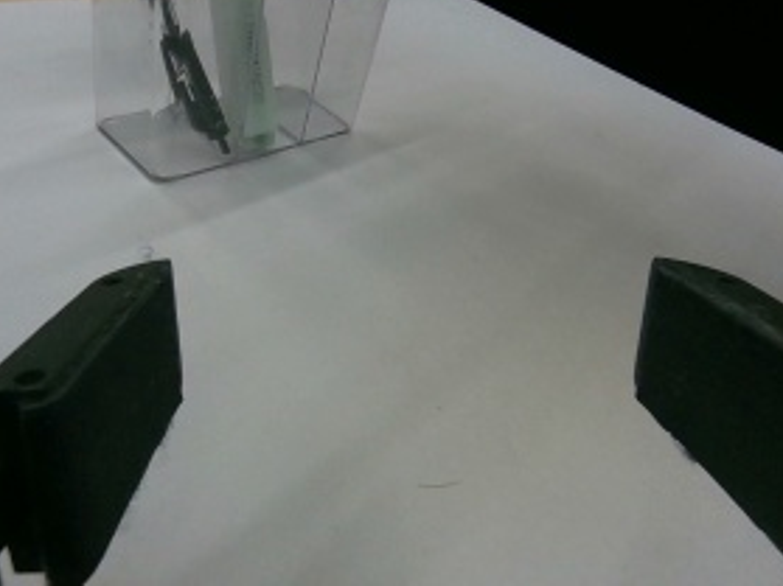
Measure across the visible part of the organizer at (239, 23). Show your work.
Physical size ≈ 13.1 cm
Edges: (94, 47), (371, 47)
Size in pixels = 371 - 94 = 277 px
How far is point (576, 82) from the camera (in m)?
0.513
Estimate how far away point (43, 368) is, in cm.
6.6
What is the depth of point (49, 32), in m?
0.354
